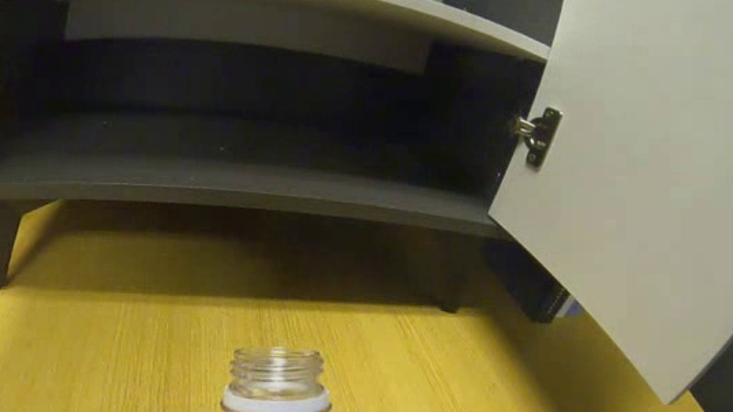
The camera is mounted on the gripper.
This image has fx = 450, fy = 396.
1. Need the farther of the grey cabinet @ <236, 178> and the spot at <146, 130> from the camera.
The spot at <146, 130>
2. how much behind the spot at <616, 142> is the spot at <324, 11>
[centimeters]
About 19.7 cm
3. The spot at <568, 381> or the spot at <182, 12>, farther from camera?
The spot at <182, 12>
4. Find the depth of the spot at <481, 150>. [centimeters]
About 41.1 cm
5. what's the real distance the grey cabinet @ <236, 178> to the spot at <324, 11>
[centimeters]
About 28.8 cm
